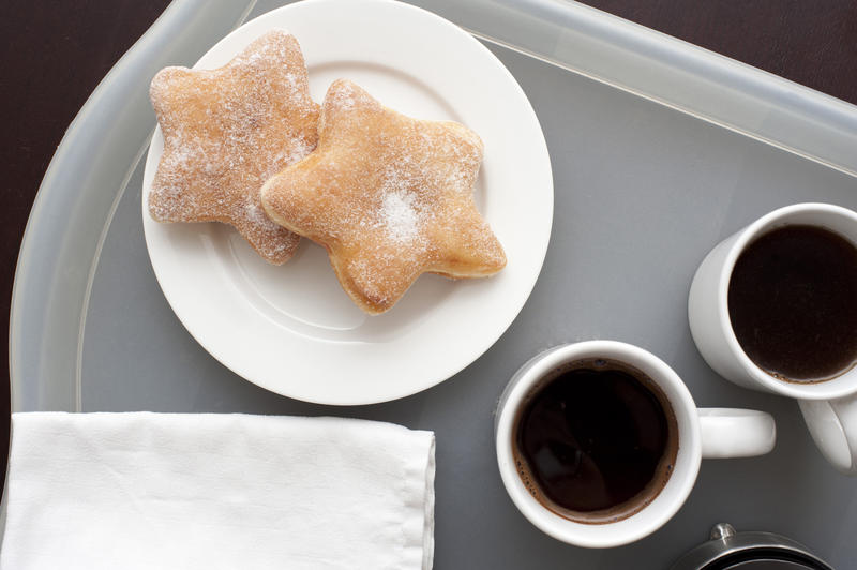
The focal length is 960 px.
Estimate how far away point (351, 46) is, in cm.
43.3
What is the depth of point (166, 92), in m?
0.415
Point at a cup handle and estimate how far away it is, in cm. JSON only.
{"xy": [736, 433], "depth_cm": 39.5}
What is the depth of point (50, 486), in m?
0.427
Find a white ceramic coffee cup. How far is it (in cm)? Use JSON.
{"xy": [689, 456], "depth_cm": 39.4}
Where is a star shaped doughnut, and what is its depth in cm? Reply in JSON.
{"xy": [386, 199], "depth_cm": 41.7}
